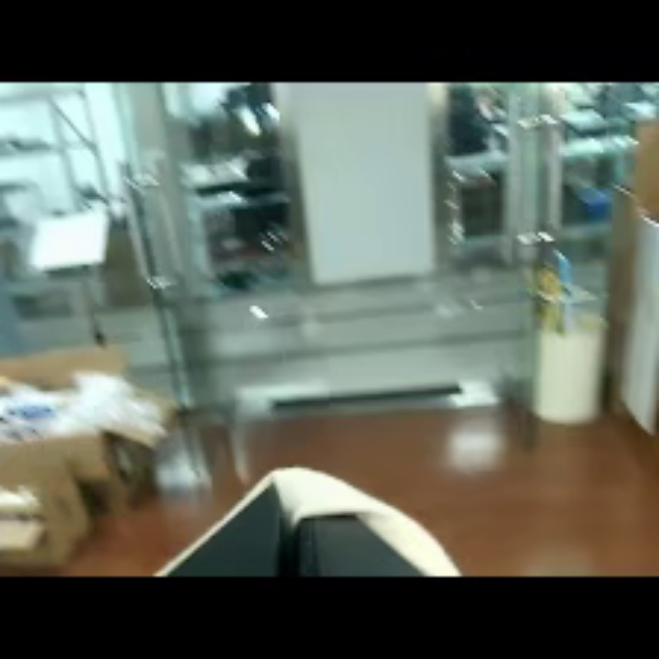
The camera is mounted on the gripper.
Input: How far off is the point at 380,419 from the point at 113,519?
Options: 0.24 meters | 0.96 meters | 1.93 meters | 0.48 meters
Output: 0.96 meters
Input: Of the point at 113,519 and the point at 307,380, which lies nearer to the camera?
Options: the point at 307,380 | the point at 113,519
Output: the point at 113,519
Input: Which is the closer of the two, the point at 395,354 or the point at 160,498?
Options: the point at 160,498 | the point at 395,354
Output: the point at 160,498
